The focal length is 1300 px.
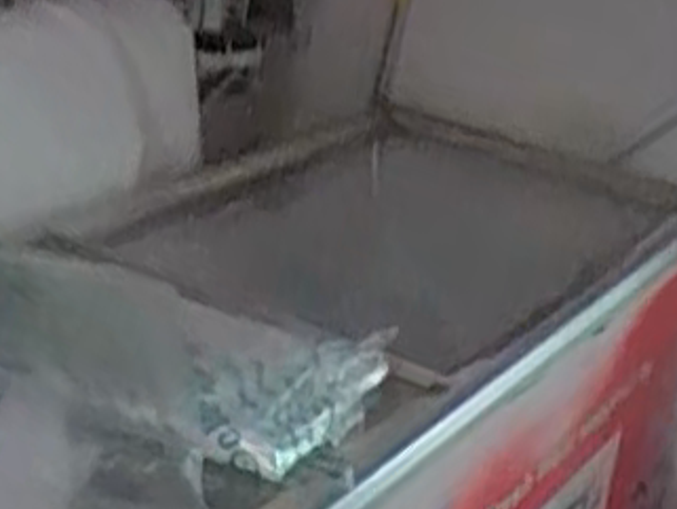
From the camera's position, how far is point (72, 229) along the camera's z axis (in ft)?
5.897

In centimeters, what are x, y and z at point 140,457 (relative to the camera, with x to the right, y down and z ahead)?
(-17.9, 18.3, 117.3)

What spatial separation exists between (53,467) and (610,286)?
0.870m

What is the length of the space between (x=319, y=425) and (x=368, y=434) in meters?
0.063

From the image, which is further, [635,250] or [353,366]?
[635,250]

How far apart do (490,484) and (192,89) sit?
0.820 metres

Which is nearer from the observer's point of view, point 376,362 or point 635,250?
point 376,362

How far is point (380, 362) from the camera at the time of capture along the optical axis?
1.454 metres

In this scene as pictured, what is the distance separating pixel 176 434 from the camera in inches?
47.90

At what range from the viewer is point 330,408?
1.293 m

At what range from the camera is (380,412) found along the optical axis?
1.367 m

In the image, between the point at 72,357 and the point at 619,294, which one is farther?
the point at 619,294

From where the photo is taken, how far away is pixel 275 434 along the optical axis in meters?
1.263

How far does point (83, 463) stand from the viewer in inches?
46.49

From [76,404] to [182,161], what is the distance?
727 mm

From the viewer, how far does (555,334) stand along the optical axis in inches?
63.01

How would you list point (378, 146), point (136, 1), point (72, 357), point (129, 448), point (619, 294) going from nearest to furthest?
point (129, 448) < point (72, 357) < point (619, 294) < point (136, 1) < point (378, 146)

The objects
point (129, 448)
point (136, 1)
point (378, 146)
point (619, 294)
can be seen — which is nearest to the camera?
point (129, 448)

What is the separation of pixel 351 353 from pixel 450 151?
1.121 m

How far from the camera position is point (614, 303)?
177.5cm

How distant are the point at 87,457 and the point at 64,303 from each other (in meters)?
0.244

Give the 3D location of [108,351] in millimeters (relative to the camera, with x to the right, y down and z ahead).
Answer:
(-237, 100, 1342)

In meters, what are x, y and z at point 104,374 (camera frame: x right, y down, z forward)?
(-0.235, 0.121, 1.306)
